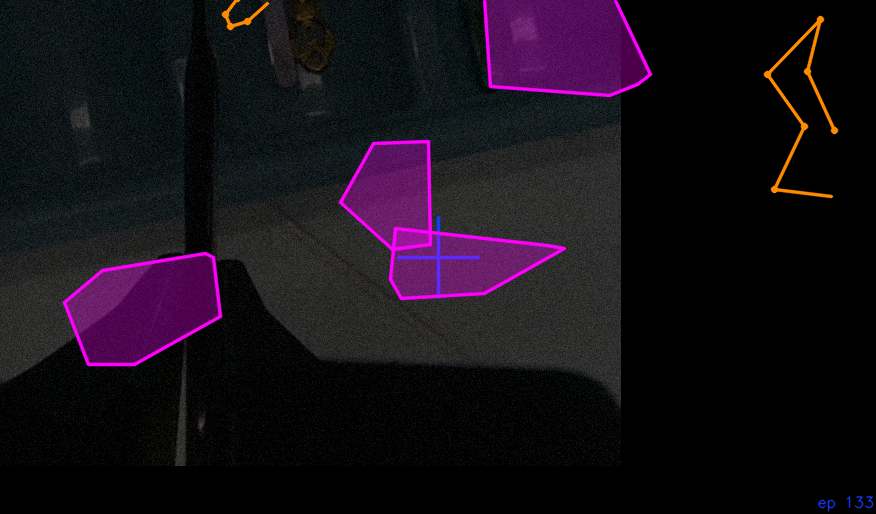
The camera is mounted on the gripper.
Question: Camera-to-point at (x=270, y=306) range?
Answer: 37.1 cm

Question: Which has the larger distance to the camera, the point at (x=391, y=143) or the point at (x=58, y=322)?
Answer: the point at (x=58, y=322)

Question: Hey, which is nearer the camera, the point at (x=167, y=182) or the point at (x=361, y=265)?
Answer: the point at (x=167, y=182)

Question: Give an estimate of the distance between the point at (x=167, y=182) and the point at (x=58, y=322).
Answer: 13.5 cm

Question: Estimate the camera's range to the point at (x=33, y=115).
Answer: 33.2 cm

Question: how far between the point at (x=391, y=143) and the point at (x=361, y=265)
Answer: 11.1 cm

